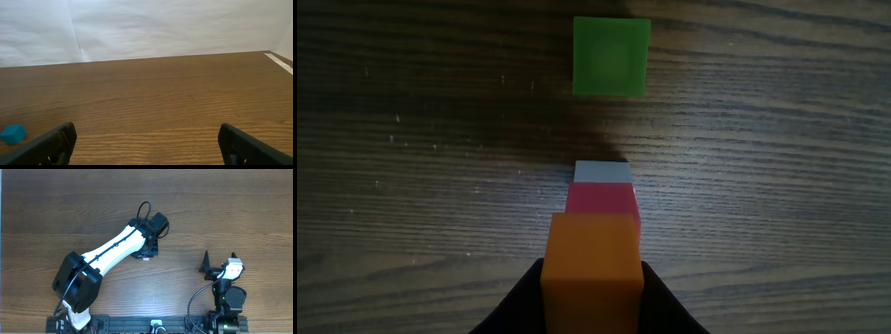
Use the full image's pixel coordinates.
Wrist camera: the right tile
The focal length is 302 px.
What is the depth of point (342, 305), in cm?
18.7
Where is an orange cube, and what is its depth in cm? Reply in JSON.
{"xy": [592, 250], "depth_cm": 8.1}
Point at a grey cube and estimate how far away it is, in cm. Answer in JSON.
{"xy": [603, 172], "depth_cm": 14.0}
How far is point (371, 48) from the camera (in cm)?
12.9
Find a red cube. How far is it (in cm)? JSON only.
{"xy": [605, 203], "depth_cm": 11.2}
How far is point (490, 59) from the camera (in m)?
0.131
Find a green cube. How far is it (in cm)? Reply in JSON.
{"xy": [612, 56], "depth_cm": 10.5}
